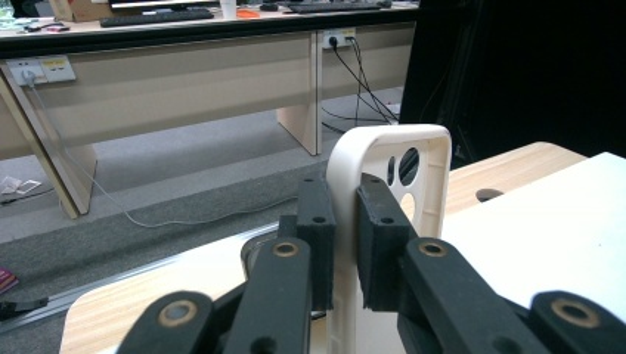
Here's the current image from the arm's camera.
The distance from the camera to the point at (263, 161) comes out to 1.82 meters.
The point at (263, 161) lies at a distance from the point at (195, 201) of about 0.46 meters.
The straight-line distance between the point at (337, 59) and the point at (358, 87) is 0.21 meters.
The estimated depth of the point at (358, 87) from the camera is 1.74 meters.
